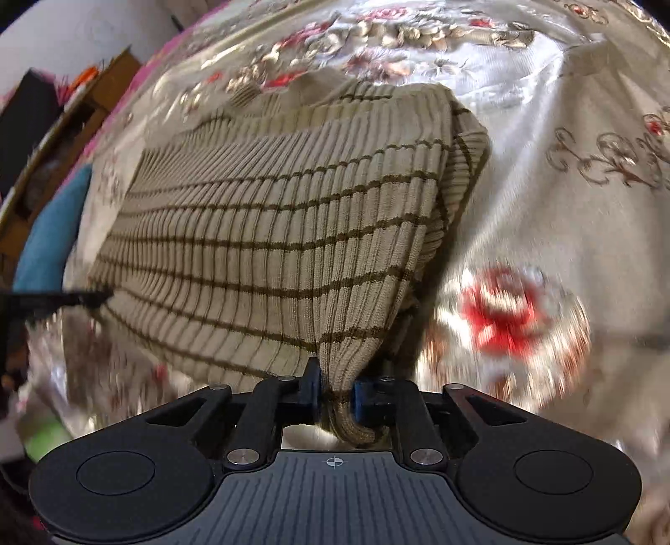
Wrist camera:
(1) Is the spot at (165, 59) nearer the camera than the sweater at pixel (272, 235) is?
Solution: no
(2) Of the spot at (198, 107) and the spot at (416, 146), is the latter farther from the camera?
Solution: no
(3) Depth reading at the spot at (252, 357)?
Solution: That's 15.5 centimeters.
